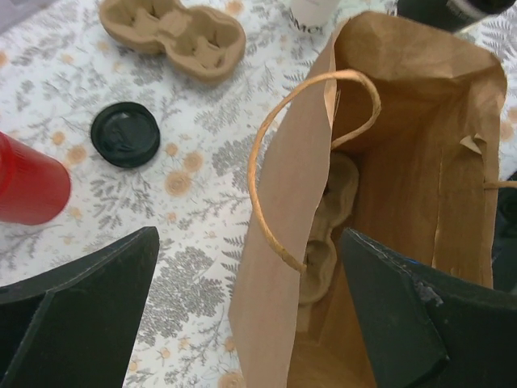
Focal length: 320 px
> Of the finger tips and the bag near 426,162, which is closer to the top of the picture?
The bag near 426,162.
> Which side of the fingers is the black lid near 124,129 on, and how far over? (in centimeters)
18.4 centimetres left.
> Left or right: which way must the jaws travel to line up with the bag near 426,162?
Right.
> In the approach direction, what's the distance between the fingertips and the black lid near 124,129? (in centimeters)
Roughly 28.2 centimetres.
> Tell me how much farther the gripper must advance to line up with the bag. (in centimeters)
Roughly 11.5 centimetres.
